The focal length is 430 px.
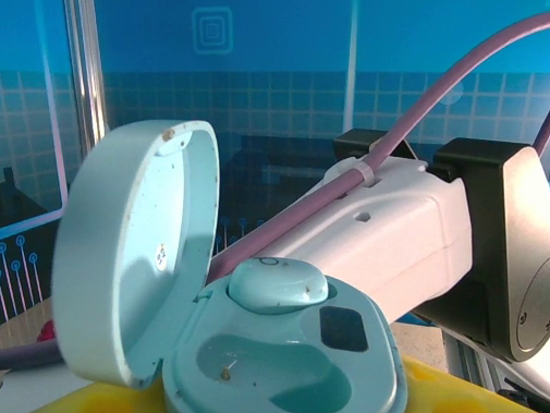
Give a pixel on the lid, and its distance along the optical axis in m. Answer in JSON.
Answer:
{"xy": [132, 259], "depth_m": 0.077}

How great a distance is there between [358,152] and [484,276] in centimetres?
8.0

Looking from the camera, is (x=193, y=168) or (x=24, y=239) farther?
(x=24, y=239)

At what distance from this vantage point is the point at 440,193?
16.2cm

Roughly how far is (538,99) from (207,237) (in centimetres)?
70.3

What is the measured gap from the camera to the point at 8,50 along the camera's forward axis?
68.9cm

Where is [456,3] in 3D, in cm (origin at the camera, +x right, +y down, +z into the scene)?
(27.2, -30.2, 63.9)

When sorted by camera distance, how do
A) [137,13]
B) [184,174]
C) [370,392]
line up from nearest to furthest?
[370,392] < [184,174] < [137,13]

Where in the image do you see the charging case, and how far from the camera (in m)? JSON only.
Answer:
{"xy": [290, 401], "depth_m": 0.065}

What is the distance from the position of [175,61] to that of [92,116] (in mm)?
201

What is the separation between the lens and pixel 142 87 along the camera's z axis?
32.28 inches

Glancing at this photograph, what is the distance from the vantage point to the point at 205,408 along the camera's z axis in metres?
0.059

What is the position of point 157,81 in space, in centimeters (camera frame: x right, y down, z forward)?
(-22.1, -23.5, 80.7)

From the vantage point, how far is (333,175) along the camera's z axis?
187 mm

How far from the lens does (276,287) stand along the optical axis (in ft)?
0.271

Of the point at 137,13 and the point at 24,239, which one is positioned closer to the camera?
the point at 24,239

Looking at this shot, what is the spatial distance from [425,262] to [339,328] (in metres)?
0.100

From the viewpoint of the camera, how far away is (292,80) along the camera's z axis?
0.736m

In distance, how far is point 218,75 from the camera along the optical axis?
77.2cm
